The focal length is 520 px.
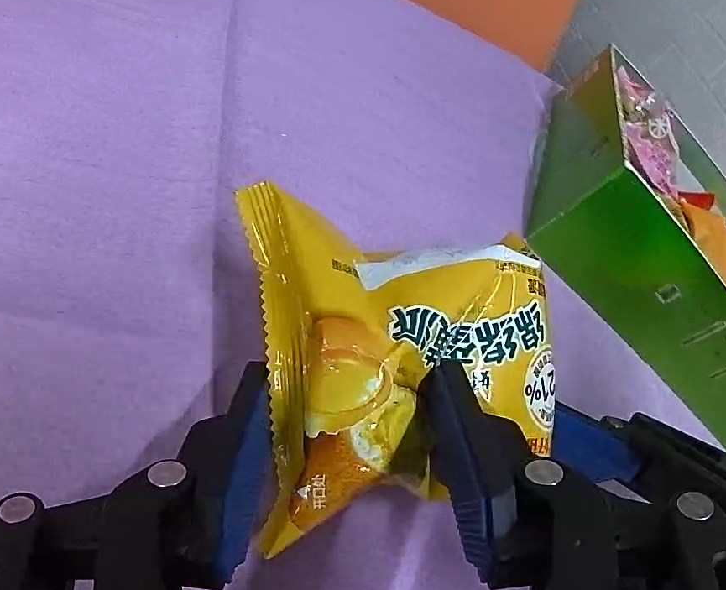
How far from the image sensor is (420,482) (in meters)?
0.123

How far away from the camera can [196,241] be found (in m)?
0.151

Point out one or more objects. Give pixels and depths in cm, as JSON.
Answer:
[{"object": "green box", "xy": [630, 258], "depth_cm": 22.6}, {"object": "purple tablecloth", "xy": [18, 157], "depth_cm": 12.7}, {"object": "yellow snack bag", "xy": [437, 316], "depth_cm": 12.6}]

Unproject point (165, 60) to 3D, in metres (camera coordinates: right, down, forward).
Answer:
(-0.077, -0.089, 0.175)

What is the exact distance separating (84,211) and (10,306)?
0.037 meters

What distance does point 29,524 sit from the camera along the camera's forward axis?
0.063 metres

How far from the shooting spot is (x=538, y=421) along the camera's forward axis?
0.442ft

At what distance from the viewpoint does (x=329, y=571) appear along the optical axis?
126mm

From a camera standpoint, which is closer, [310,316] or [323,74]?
[310,316]

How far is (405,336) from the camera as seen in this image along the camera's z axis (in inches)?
4.74

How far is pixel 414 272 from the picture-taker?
12.7 centimetres

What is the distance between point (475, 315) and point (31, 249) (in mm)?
120

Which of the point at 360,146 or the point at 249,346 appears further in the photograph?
the point at 360,146

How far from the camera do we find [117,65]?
0.161 m

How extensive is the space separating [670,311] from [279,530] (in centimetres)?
22.4

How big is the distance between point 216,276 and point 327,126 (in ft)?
0.302

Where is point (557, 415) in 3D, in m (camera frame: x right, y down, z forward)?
(0.063, 0.040, 0.157)

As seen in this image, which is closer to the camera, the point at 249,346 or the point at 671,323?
the point at 249,346
